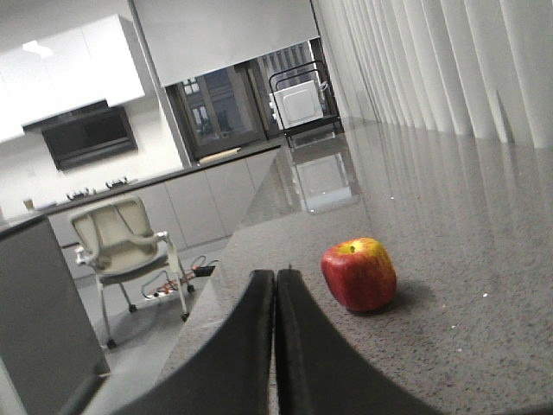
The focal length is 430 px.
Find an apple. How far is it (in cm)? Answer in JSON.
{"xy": [359, 274], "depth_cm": 40.5}
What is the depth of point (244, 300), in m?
0.104
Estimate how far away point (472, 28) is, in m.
0.978
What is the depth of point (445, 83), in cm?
126.6
